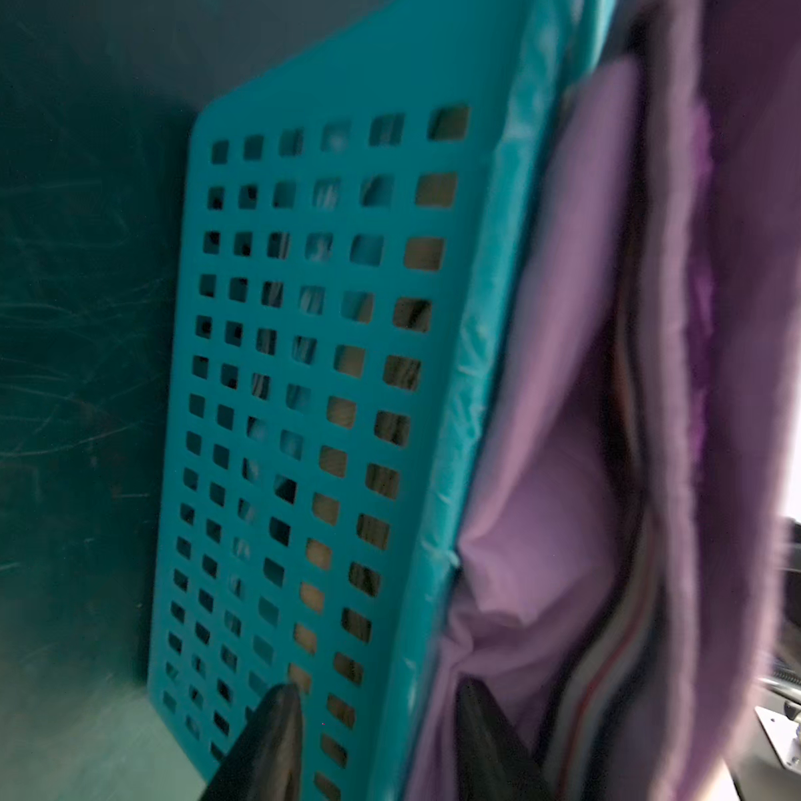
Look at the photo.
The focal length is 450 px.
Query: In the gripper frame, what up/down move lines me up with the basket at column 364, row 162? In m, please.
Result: up: 0.09 m
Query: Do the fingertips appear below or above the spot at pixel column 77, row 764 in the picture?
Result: above
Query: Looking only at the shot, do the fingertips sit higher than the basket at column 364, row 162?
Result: no
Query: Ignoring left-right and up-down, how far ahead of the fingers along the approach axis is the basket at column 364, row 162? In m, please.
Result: approximately 0.03 m
